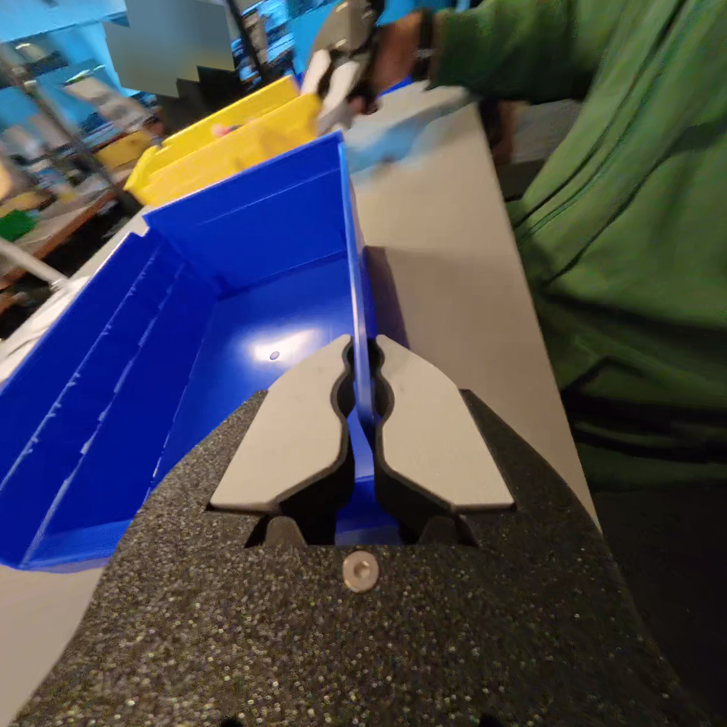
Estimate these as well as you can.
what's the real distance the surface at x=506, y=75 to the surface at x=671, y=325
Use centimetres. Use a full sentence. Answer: distance from the surface at x=506, y=75 to the surface at x=671, y=325 is roughly 42.3 centimetres
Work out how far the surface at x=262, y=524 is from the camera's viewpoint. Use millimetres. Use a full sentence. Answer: From the viewpoint of this photo, the surface at x=262, y=524 is 61 millimetres away.
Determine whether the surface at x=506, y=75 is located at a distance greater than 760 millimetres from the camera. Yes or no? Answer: no
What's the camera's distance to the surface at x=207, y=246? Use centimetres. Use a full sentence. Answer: The camera is separated from the surface at x=207, y=246 by 31.6 centimetres.
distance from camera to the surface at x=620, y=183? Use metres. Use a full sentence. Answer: The surface at x=620, y=183 appears at a camera distance of 0.219 metres.
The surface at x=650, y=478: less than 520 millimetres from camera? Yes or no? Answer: yes
